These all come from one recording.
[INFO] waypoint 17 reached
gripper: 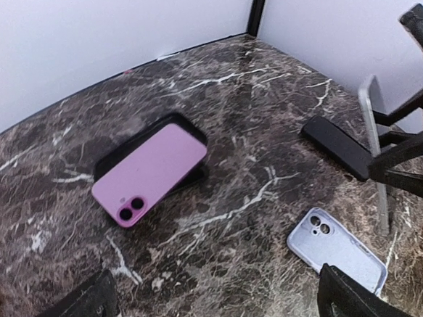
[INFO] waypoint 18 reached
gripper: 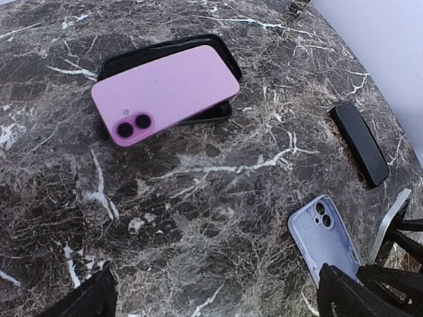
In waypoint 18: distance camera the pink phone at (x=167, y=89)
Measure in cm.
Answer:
23.1
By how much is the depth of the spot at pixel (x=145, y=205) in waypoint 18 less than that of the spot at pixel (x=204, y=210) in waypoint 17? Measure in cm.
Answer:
9.0
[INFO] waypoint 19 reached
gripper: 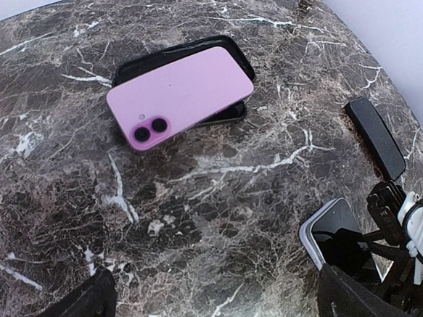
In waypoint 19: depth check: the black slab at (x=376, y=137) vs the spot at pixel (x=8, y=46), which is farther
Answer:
black slab at (x=376, y=137)
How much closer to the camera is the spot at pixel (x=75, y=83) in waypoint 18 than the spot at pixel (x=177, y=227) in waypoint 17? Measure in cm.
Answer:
5.3
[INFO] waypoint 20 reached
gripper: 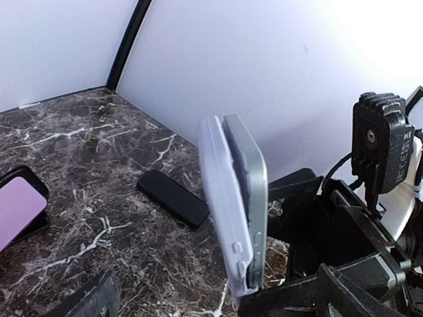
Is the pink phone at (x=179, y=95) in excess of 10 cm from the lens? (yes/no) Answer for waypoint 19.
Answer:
Yes
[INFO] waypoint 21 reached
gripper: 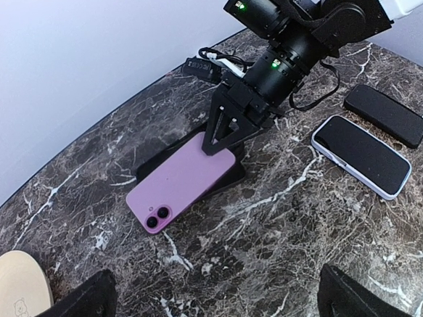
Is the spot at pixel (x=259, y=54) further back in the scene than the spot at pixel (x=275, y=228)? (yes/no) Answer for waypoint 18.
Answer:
Yes
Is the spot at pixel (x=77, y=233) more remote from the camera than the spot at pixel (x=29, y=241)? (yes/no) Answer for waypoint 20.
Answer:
Yes
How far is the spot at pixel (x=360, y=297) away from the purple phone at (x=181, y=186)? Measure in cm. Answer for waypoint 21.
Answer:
25.9
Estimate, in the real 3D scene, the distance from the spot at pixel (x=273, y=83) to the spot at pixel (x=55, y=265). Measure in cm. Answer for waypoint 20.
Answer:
64.2
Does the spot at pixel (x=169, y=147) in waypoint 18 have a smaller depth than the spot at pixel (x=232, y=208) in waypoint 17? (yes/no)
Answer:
Yes
